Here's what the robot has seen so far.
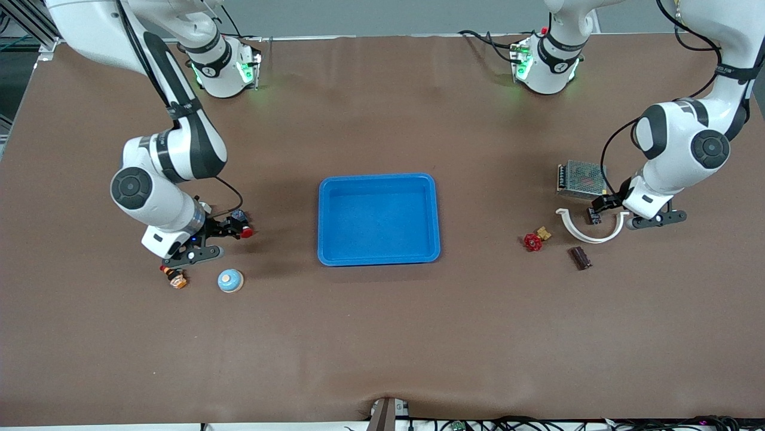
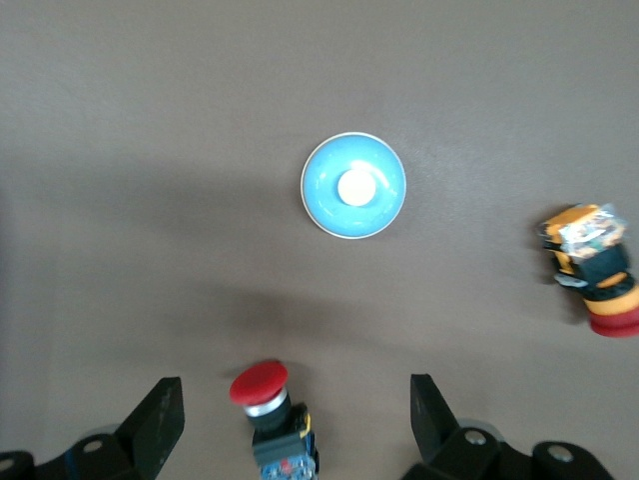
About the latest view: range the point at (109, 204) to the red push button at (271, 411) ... 16.6 centimeters
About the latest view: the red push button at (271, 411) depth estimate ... 23.4 centimeters
